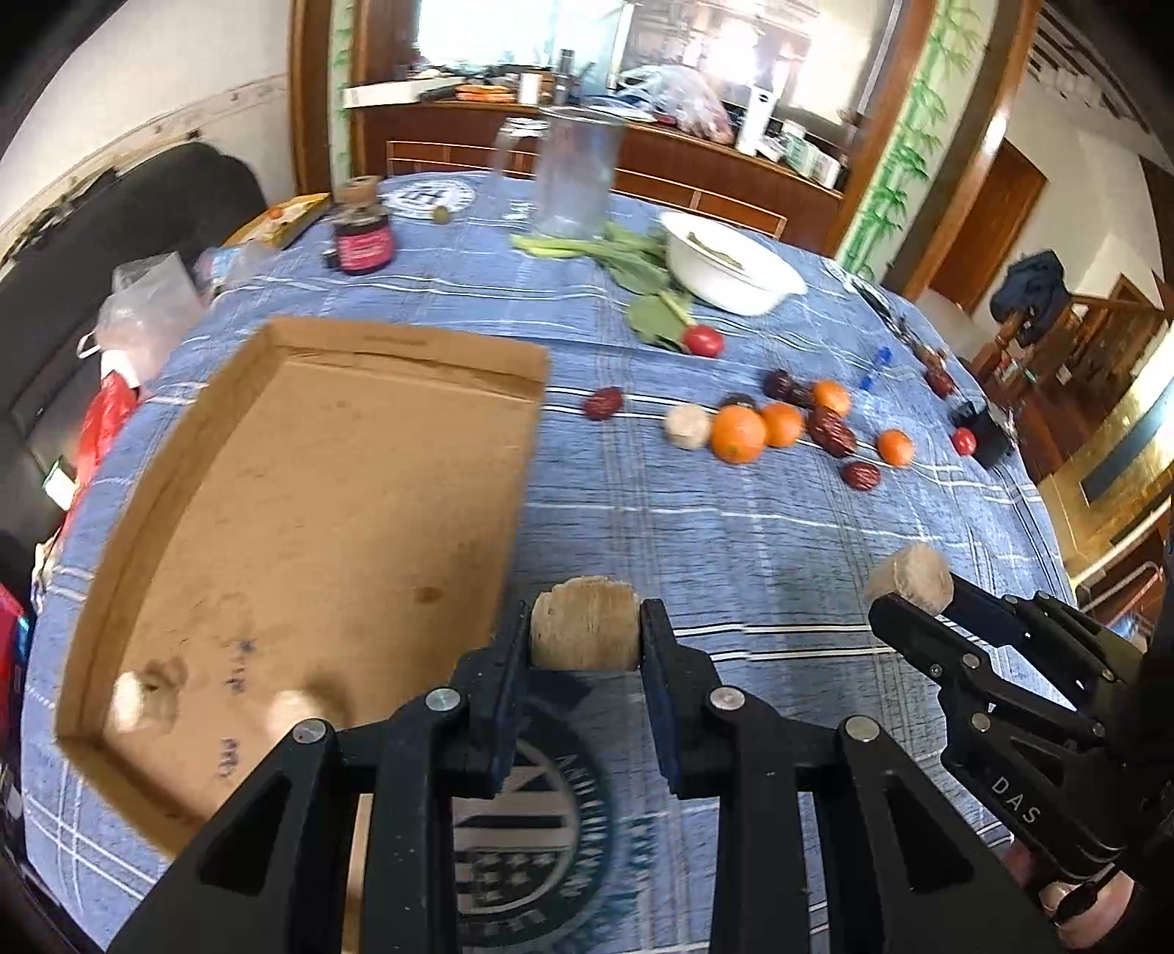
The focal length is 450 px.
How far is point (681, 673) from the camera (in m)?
0.09
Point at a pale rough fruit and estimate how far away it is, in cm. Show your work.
Pixel: (585, 624)
Edges: (531, 623), (638, 623)
Size in pixels = 638 − 531 = 107 px
Real size ≈ 2.6 cm
Depth = focal length × real size ÷ size in pixels = 450 × 2.6 ÷ 107 = 10.9 cm
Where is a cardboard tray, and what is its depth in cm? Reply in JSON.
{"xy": [315, 531], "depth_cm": 19.9}
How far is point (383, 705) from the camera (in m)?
0.16
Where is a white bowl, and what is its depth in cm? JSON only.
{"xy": [752, 289], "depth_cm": 34.4}
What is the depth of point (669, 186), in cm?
77.7
